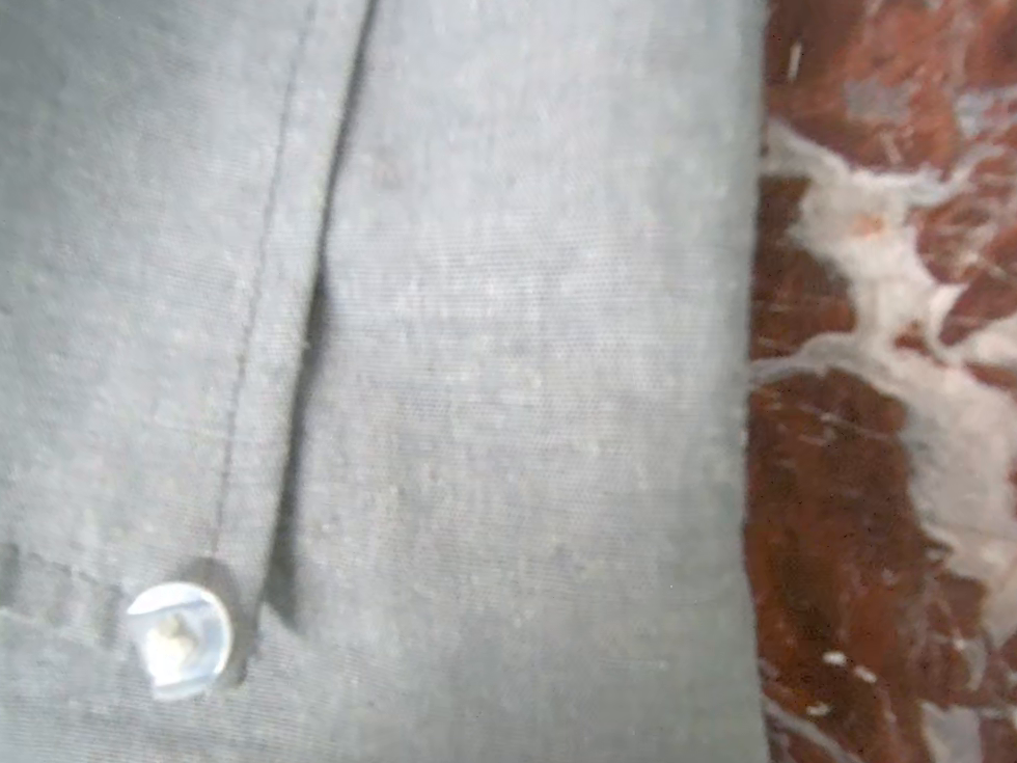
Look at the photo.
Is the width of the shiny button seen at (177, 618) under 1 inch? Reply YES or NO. YES
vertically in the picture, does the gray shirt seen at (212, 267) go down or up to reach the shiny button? Down
